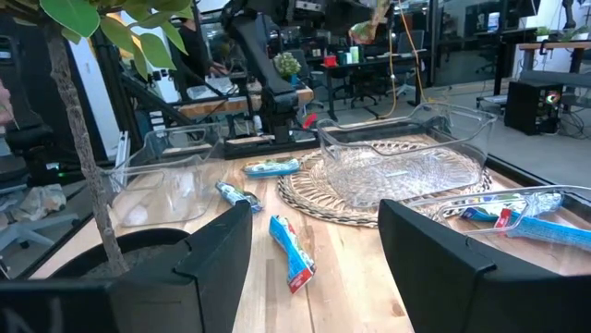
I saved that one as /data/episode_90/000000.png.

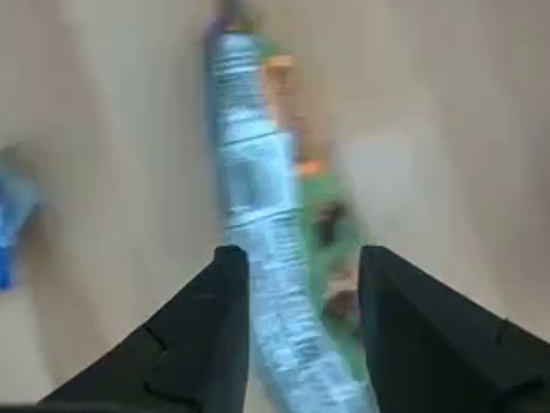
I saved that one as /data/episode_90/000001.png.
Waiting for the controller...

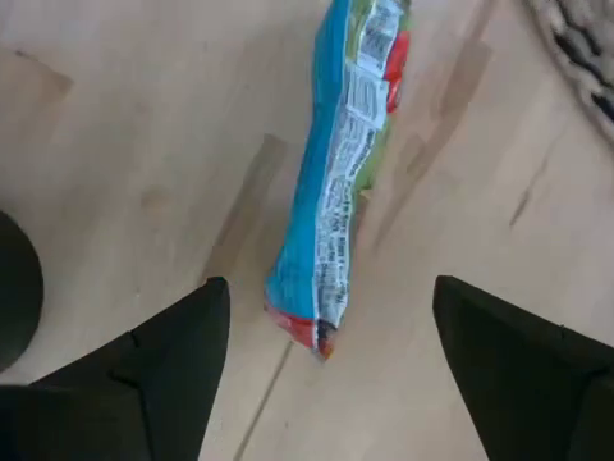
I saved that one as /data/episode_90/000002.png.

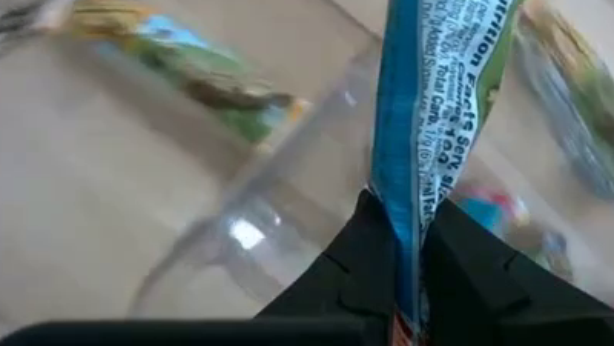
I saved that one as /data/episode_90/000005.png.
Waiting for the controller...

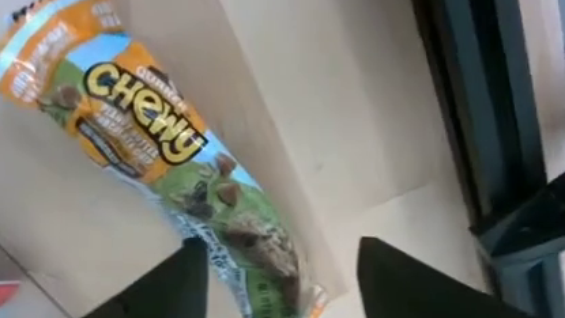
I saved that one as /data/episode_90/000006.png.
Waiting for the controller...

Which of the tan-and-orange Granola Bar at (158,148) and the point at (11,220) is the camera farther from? the point at (11,220)
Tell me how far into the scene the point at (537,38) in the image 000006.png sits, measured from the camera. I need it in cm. around 14.0 cm
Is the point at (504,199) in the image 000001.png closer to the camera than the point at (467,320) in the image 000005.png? no
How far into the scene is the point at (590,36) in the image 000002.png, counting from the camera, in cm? around 15.1 cm
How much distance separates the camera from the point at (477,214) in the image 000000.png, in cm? around 39.2 cm
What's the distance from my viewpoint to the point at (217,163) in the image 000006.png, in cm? around 11.8 cm
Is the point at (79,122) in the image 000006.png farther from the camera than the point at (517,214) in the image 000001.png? no
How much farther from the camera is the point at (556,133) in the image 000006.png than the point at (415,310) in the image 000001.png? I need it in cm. 7.1 cm
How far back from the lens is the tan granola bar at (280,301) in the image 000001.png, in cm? around 14.8 cm
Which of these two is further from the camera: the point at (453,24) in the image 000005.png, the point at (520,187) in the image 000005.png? the point at (520,187) in the image 000005.png
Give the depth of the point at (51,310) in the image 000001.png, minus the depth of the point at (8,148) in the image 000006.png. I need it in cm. 5.5 cm
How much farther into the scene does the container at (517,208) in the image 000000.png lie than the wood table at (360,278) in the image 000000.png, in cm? around 5.5 cm
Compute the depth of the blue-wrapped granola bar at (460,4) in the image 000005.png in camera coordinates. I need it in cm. around 8.3 cm
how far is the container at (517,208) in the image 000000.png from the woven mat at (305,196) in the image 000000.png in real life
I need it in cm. around 30.0 cm
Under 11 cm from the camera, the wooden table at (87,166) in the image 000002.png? no
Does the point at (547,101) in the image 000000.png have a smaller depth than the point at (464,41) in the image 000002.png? no
